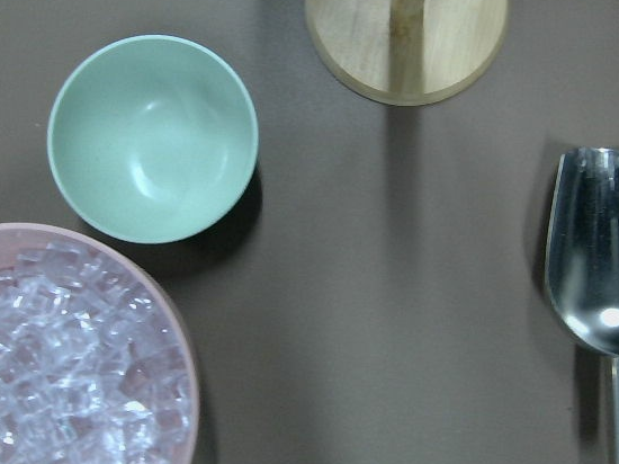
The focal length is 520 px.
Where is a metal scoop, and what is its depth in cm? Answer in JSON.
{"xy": [613, 257], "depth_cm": 35.1}
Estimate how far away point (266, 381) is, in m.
0.373
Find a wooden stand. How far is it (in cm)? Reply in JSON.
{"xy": [405, 21], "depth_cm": 38.2}
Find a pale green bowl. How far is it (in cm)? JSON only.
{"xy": [153, 139], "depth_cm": 38.5}
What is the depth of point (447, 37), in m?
0.380
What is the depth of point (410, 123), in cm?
38.7
